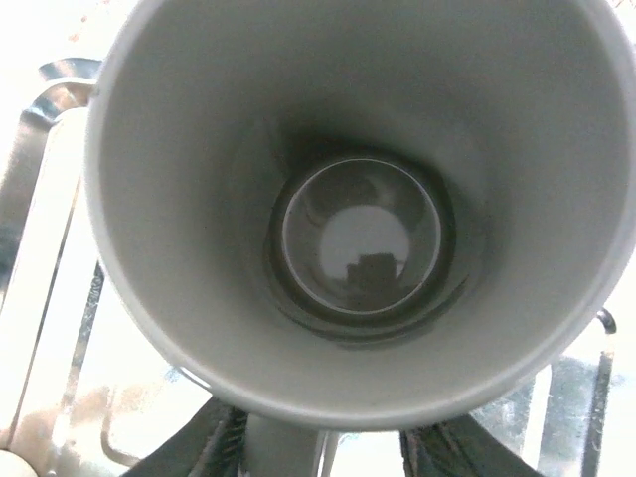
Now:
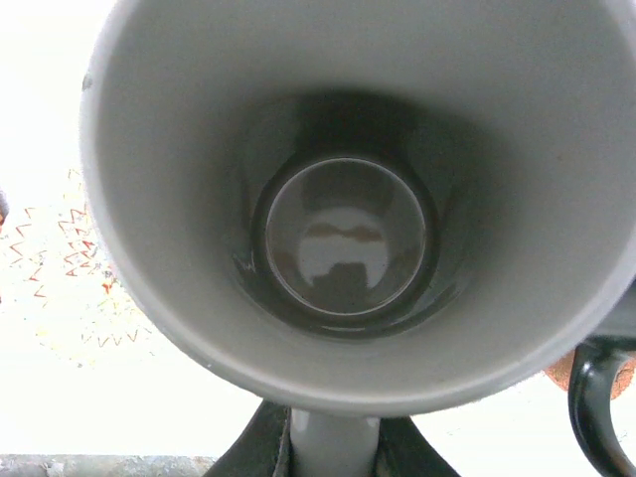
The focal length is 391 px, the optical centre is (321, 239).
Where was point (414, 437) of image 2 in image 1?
on the gripper
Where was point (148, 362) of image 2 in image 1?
out of view
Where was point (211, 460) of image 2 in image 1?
out of view
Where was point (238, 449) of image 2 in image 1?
on the gripper
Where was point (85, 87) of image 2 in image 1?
moved
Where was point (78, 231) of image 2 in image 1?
out of view
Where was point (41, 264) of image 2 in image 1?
out of view
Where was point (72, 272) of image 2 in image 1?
out of view
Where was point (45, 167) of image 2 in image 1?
out of view
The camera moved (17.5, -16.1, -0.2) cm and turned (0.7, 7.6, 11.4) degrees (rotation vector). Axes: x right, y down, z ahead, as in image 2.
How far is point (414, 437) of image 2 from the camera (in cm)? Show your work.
In image 1: it moves with the camera, so can't triangulate
Depth ≈ 5.9 cm
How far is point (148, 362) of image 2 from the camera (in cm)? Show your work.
In image 1: out of view, so can't triangulate
Depth ≈ 17.2 cm
